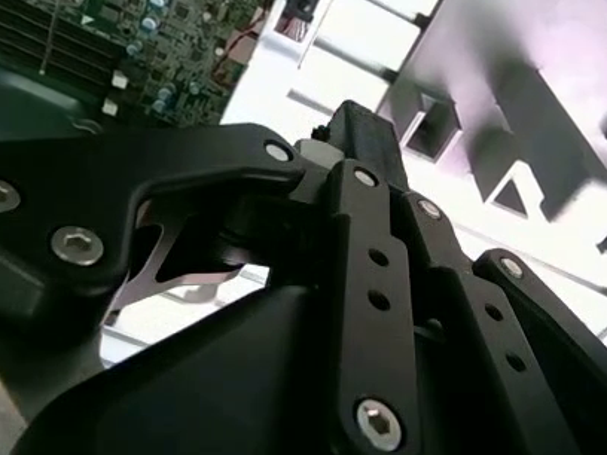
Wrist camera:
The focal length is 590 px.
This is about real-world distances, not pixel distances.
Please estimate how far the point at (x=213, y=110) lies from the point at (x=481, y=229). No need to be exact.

216 mm.

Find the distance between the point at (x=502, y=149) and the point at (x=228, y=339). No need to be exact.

330 mm.

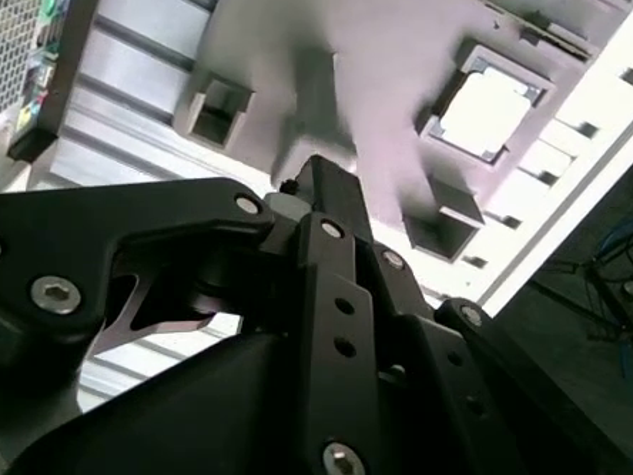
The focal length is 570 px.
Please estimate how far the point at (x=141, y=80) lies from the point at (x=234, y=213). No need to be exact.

276 mm.

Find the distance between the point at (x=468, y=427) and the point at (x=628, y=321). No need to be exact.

1216 mm.

